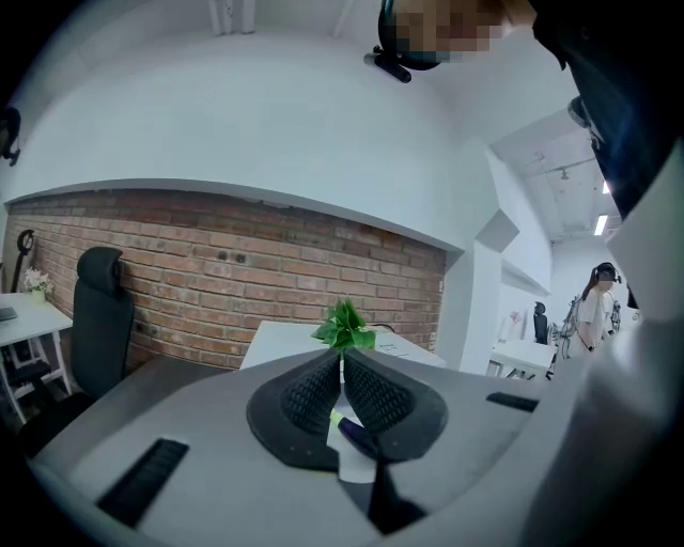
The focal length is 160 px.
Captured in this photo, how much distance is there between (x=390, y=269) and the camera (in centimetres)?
75.7

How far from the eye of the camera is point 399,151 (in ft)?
2.083

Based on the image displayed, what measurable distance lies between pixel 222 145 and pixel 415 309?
1.107 metres

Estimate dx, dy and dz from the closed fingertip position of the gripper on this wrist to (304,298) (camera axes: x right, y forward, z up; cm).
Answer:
(-15.4, 51.1, -5.2)

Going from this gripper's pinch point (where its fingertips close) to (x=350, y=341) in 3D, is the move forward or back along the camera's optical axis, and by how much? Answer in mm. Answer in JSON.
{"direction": "forward", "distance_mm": 223}

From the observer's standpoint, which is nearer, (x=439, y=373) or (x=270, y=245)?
(x=439, y=373)

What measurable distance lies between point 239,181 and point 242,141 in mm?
172

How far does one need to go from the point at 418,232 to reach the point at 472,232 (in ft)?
1.304

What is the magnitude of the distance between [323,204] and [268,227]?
23.1 centimetres

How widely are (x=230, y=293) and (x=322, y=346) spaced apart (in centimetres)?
42.2

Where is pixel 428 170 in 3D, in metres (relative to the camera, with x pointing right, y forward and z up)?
(0.450, 0.695, 0.528)

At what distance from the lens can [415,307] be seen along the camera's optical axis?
0.804m

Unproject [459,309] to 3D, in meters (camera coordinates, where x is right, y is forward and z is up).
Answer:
(0.653, 0.766, -0.207)

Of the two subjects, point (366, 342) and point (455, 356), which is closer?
point (366, 342)

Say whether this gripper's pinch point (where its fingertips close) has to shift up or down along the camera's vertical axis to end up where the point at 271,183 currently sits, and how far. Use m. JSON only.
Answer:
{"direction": "up", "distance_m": 0.340}

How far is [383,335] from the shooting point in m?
0.470

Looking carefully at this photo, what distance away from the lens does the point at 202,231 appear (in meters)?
0.495

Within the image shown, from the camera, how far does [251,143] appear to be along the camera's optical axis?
0.432m

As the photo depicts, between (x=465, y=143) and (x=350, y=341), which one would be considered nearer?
(x=350, y=341)

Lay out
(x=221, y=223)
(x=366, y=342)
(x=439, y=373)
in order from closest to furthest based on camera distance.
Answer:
(x=439, y=373) < (x=366, y=342) < (x=221, y=223)

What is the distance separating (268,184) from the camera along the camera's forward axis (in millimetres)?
455

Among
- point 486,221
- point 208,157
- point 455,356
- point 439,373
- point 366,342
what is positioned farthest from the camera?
point 455,356

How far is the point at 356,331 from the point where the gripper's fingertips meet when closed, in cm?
25.3

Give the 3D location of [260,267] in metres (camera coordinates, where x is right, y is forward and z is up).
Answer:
(-0.305, 0.570, 0.017)

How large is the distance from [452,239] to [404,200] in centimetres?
35.2

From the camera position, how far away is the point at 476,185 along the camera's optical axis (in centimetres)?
70.1

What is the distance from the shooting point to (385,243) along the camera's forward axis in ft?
2.459
